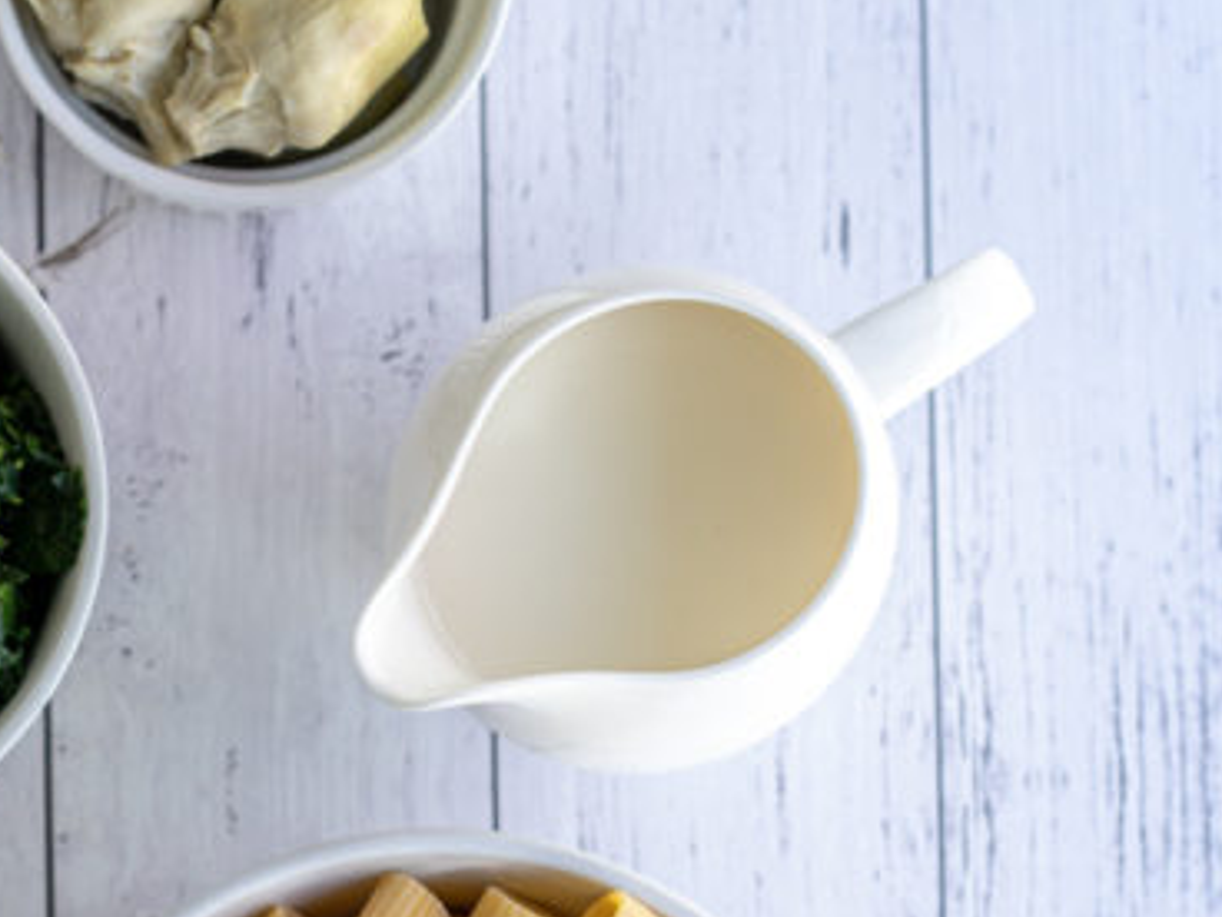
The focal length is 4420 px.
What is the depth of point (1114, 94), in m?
0.894
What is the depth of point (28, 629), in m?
0.829
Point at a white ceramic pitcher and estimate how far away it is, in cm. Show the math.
Position in the image: (655, 509)
Edge pixels: (370, 682), (1021, 284)
Size in pixels = √((1021 − 370)² + (682 − 284)²) = 763 px
Real size ≈ 14.2 cm
Depth = focal length × real size / size in pixels = 4420 × 14.2 / 763 = 82.3 cm
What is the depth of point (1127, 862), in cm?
89.2
